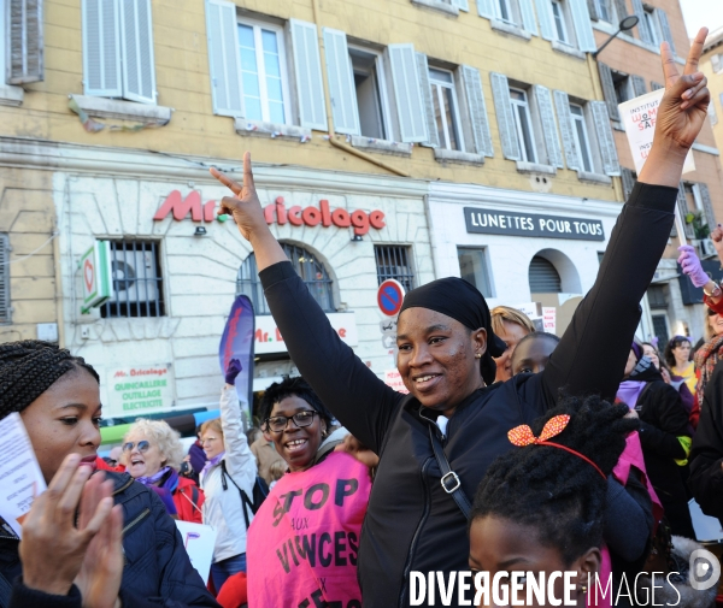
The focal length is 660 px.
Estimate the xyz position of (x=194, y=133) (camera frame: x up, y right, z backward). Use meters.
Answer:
(2.69, -2.63, -10.44)

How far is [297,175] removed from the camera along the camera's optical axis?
11281mm

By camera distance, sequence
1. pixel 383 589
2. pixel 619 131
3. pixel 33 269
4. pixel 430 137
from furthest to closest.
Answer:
pixel 619 131, pixel 430 137, pixel 33 269, pixel 383 589

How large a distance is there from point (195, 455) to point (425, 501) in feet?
16.1

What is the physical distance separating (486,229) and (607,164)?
507 centimetres

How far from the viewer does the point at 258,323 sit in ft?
33.5

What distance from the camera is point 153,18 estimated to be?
1036cm

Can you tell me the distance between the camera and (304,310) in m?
2.33

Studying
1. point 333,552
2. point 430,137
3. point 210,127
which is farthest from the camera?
point 430,137

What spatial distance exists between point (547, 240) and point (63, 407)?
14313 millimetres

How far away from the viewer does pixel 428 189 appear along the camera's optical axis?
13008mm

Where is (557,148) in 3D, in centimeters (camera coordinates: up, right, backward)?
(366, 461, -1562)

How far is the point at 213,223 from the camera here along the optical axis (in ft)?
34.1

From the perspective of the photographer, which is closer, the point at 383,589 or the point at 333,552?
the point at 383,589

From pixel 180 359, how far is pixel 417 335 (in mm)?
8054

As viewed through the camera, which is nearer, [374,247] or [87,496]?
[87,496]

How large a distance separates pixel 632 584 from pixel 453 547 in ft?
1.53

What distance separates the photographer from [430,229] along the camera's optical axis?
42.5 feet

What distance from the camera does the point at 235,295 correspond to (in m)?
10.4

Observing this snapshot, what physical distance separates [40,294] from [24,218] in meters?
1.04

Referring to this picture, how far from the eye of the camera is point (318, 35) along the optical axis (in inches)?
476

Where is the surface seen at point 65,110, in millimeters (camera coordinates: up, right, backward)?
(2741, -4180, -9375)

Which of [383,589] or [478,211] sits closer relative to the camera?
[383,589]
